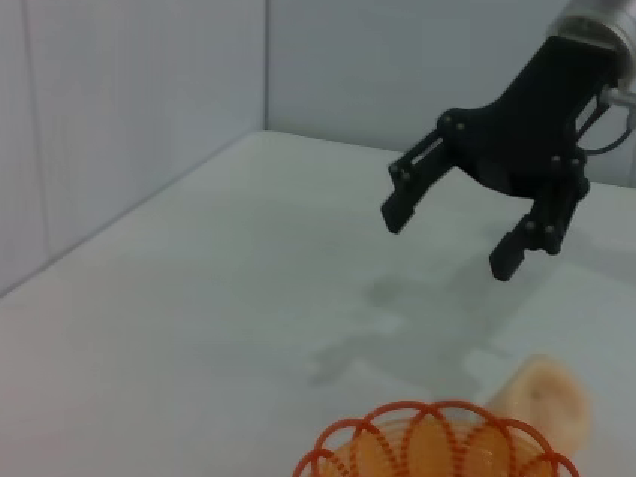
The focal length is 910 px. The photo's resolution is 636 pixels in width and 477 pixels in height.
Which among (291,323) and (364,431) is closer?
(364,431)

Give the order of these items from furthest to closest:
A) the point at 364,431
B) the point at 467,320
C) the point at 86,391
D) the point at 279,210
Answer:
the point at 279,210, the point at 467,320, the point at 86,391, the point at 364,431

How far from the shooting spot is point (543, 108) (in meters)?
0.475

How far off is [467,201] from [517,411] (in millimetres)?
386

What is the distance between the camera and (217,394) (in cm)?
52.9

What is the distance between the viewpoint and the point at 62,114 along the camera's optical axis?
25.29 inches

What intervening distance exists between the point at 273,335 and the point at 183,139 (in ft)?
0.939

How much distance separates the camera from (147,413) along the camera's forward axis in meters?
0.508

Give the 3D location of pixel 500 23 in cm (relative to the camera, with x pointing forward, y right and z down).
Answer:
(87.5, 17.4, -20.5)

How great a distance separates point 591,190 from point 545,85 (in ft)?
1.416

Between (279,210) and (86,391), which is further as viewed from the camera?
(279,210)

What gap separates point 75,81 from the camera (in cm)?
64.8

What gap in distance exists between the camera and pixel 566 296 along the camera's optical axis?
2.206 feet

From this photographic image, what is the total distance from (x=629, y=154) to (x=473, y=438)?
0.550 m

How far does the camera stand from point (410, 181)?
0.491 meters

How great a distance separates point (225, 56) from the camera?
2.834 feet

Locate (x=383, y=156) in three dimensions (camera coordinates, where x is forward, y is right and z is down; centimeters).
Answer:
(93.3, 6.7, -8.4)
